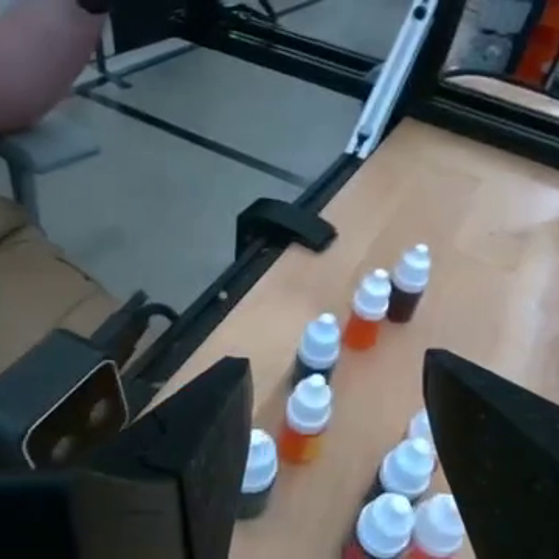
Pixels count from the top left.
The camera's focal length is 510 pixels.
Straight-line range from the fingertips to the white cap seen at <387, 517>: 8.5cm.
